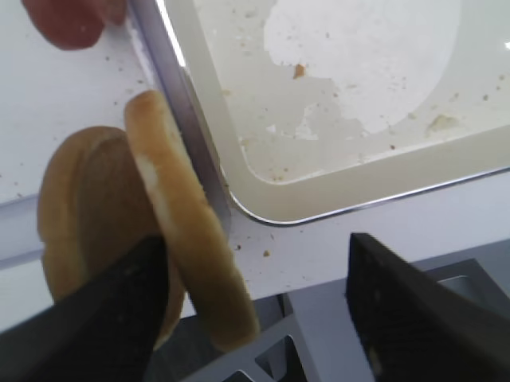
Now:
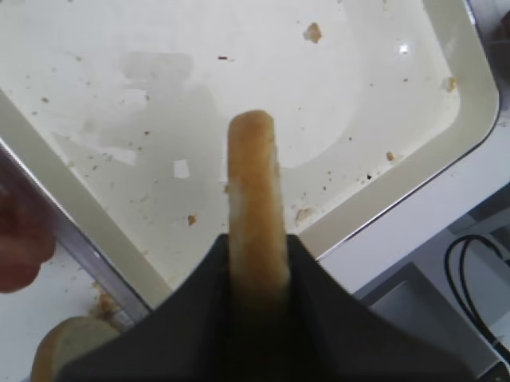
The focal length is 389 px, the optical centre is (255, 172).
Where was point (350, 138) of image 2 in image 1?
out of view
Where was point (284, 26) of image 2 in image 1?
out of view
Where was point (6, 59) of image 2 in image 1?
out of view
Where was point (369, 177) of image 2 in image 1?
out of view
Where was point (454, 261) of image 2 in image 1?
out of view
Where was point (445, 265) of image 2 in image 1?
out of view
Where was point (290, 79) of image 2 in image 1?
out of view
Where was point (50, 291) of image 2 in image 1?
[93, 96]
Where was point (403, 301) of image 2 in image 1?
hidden
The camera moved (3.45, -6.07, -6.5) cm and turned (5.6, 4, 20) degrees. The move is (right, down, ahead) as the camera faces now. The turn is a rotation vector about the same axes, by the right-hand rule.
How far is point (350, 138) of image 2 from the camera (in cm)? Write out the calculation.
In image 1: out of view, so can't triangulate
Depth ≈ 25.8 cm
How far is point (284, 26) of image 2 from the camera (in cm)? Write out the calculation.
In image 1: out of view, so can't triangulate
Depth ≈ 23.0 cm
